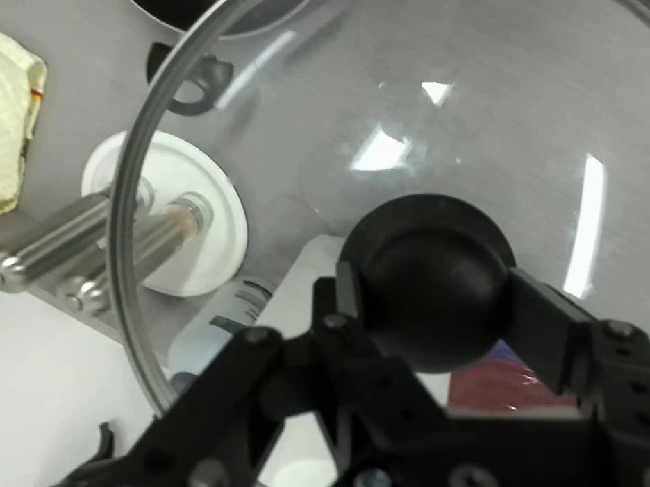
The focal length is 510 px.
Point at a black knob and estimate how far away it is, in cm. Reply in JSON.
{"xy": [437, 266], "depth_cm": 15.4}
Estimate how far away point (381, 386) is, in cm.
9.6
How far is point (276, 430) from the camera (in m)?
0.119
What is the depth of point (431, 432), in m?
0.084
